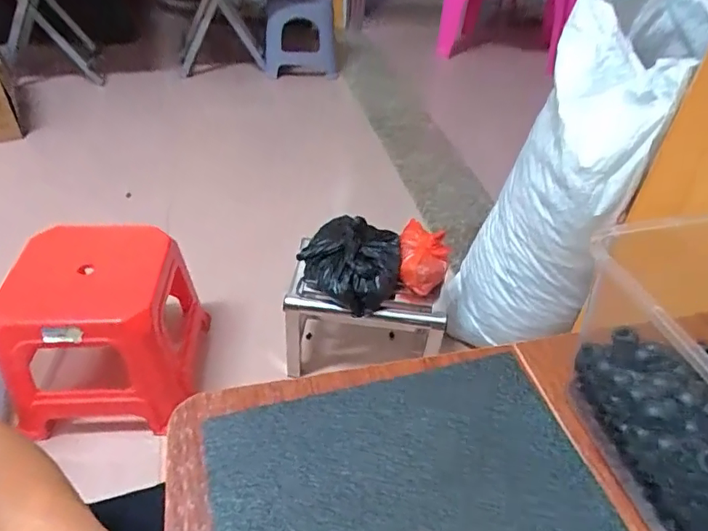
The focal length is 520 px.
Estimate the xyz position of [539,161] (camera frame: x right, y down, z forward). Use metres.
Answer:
(0.288, -0.162, 0.803)

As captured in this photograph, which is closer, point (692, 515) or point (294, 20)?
point (692, 515)

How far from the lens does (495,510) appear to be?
329 millimetres

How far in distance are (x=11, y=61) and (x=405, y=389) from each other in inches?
91.08

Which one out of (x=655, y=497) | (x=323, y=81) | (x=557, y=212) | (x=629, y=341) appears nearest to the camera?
(x=655, y=497)

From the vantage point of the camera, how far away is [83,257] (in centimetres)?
89.2

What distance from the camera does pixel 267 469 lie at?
34.1 cm

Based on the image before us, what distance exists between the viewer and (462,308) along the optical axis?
1125 millimetres

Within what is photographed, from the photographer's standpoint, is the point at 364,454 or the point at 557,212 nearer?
the point at 364,454

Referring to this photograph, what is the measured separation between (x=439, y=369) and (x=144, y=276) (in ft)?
2.151

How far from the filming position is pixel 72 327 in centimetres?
79.7

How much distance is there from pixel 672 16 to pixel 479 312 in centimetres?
59.7

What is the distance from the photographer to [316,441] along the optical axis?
1.171 feet

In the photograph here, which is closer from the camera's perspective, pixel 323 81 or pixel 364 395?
pixel 364 395

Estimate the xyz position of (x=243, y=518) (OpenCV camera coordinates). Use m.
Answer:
(-0.067, 0.155, 0.317)

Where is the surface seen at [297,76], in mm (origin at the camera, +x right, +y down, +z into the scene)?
(-260, -869, 2386)

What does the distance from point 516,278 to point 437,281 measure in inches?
5.46

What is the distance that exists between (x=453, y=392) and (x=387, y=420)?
0.057m

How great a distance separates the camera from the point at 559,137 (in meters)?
0.752

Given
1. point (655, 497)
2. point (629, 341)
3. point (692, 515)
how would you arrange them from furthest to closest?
point (629, 341) → point (655, 497) → point (692, 515)

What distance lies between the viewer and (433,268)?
0.949 meters

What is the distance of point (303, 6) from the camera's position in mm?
2396

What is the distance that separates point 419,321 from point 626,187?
406 mm
